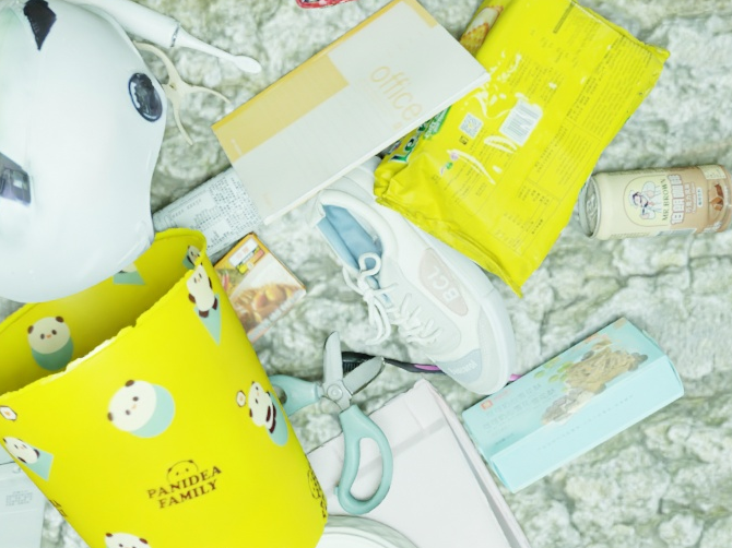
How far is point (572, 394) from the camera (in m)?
0.856
